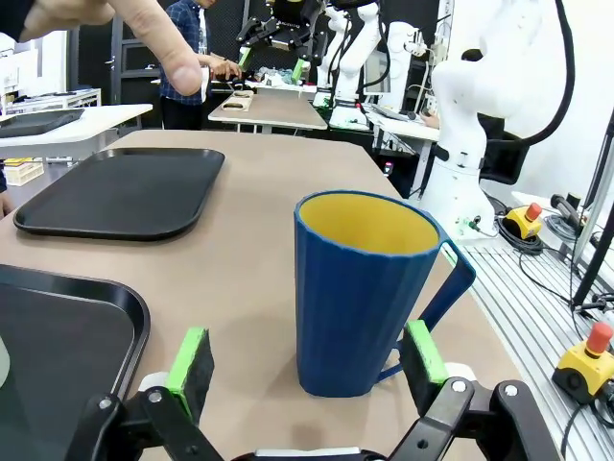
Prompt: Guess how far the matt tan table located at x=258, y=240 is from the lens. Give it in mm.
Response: 381 mm.

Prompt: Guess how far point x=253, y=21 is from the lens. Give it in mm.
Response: 522 mm.

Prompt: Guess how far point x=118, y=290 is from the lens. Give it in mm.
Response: 255 mm.

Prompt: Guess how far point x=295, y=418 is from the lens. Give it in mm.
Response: 194 mm.

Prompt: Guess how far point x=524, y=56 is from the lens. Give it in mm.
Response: 564 mm.

